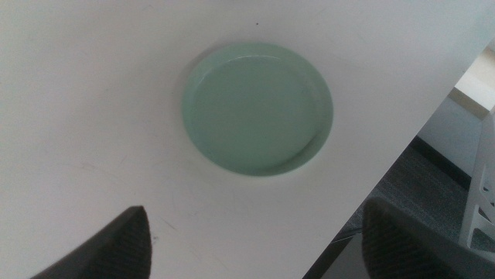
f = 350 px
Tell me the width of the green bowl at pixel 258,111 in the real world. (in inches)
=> 7.3 inches
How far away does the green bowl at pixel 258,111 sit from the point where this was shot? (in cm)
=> 44.0 centimetres
